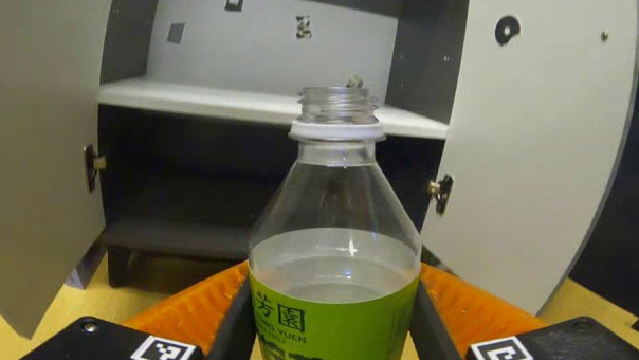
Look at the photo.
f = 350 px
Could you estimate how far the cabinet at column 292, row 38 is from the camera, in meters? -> 0.578 meters.
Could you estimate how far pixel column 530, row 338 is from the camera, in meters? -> 0.073 meters.
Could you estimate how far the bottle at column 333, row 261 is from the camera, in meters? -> 0.106 meters.
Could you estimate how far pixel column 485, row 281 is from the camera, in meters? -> 0.338 meters.
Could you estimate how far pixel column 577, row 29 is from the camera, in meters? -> 0.216 meters.
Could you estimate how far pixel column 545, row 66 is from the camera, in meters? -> 0.262 meters.
